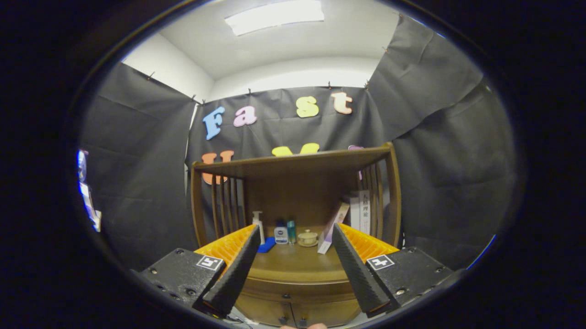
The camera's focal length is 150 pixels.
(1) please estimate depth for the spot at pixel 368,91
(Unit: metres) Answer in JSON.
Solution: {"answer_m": 1.134}
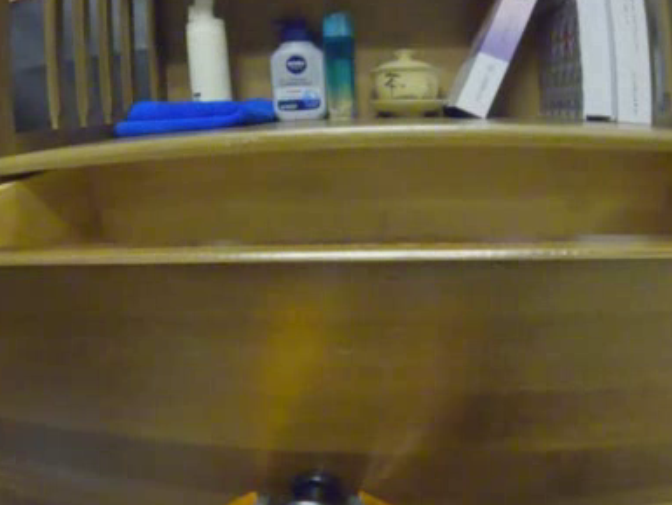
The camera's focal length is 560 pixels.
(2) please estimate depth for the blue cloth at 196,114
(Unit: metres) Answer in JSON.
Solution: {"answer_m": 0.531}
